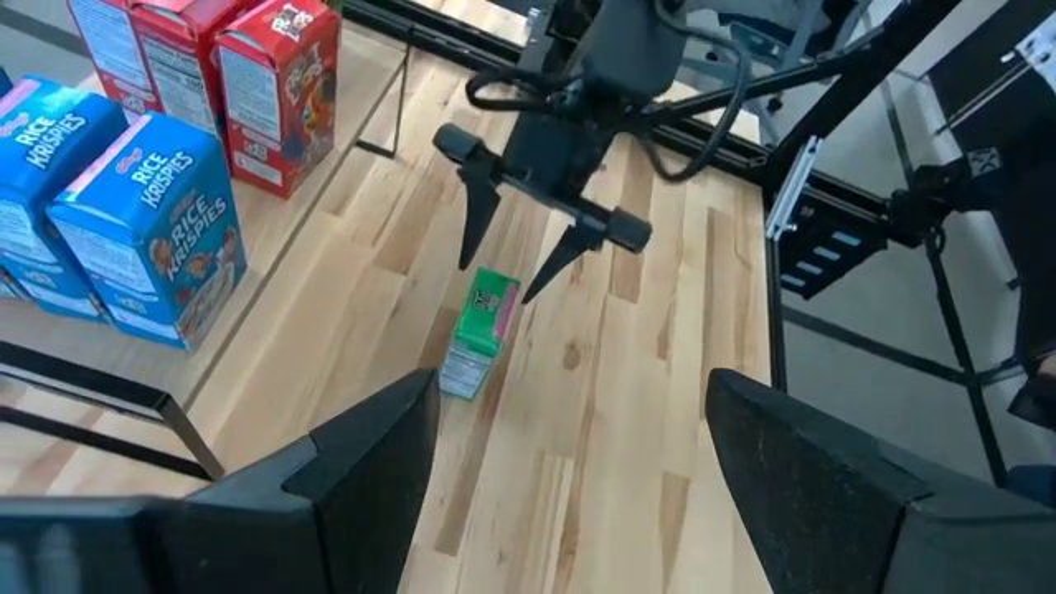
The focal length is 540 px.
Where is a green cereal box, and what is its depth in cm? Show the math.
Position in the image: (482, 327)
Edge pixels: (455, 326), (503, 345)
Span in the image = sqrt((503 - 455)**2 + (345 - 326)**2) = 52 px
True span ~ 4.1 cm
Depth = focal length * true span / span in the image = 540 * 4.1 / 52 = 42.6 cm
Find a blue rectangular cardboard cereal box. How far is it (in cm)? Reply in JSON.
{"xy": [144, 216], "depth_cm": 24.0}
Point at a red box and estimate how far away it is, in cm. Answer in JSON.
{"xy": [101, 35], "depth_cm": 32.4}
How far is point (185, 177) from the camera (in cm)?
25.9
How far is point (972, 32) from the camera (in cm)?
329.8
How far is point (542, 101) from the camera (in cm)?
37.4
